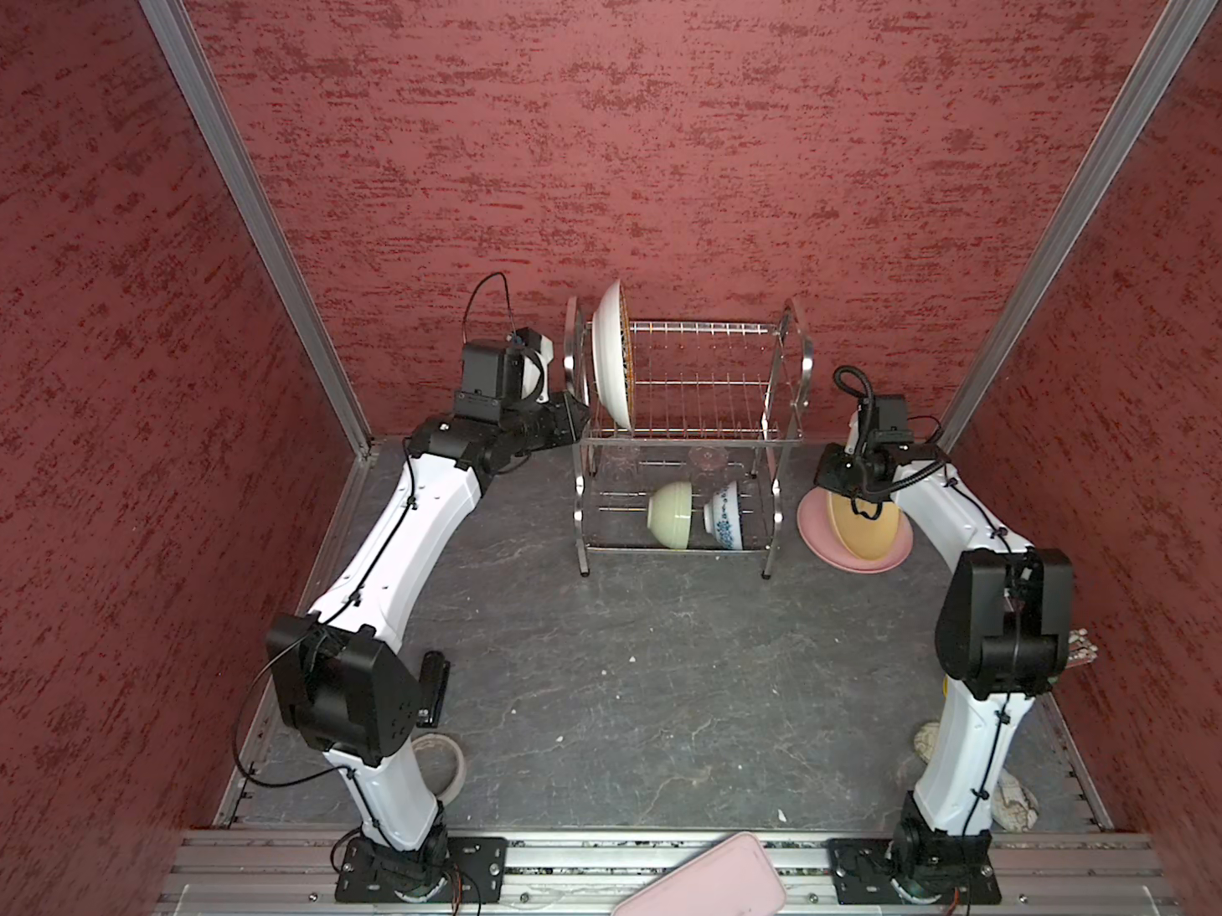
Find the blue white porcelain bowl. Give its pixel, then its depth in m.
(722, 517), 0.946 m
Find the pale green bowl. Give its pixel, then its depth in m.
(668, 512), 0.948 m
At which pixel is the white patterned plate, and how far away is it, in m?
(608, 332), 0.749 m
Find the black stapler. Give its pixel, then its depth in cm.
(435, 667), 90.5 cm
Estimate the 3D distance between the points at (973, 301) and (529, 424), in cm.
81.2
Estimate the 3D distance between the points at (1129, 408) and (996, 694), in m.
0.51
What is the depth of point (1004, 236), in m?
0.94
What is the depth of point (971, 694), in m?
0.57
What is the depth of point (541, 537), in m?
1.09
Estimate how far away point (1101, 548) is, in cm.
86.0
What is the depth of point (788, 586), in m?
1.03
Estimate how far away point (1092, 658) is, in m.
0.76
